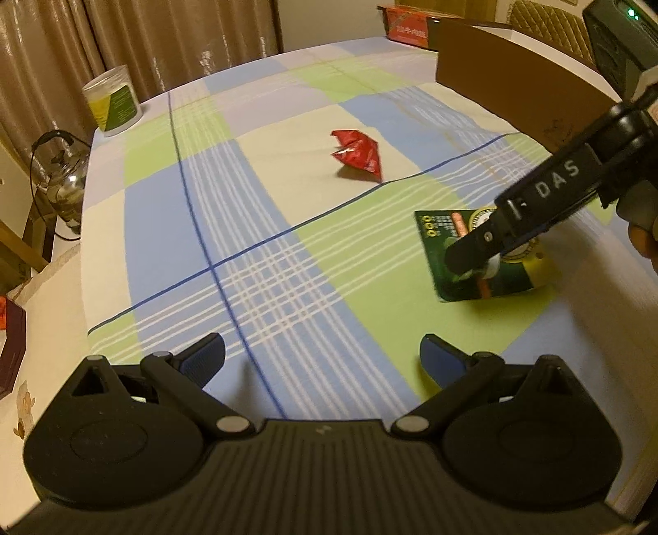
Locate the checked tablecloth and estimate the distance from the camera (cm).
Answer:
(246, 205), 26.3 cm

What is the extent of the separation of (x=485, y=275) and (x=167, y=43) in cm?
147.1

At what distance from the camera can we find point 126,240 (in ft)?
0.814

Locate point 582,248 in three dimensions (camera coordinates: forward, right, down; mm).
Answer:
(213, 247, -13)

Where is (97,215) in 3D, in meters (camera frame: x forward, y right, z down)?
(0.274, -0.255, -0.053)

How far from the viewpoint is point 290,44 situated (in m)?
1.143

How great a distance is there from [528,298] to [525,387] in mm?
162

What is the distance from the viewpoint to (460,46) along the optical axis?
33.2cm

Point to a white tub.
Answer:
(112, 101)

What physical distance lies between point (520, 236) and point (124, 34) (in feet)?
4.933

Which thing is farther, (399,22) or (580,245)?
(399,22)

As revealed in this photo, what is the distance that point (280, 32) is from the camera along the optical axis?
114.4 cm

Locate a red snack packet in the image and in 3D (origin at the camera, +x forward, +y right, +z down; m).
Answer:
(357, 154), at (0.263, 0.031, -0.096)

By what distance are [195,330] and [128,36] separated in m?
1.402

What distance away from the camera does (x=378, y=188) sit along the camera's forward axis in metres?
0.267

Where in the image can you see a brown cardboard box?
(513,95)

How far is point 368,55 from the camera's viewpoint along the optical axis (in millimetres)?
496

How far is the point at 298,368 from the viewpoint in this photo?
7.03 inches

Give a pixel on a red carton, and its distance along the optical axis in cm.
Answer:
(406,24), 49.7 cm

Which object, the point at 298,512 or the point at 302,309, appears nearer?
the point at 298,512

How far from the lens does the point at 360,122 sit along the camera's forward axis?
33.7 cm

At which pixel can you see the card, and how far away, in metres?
(435, 230), 0.236 metres

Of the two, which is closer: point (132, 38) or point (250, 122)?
point (250, 122)
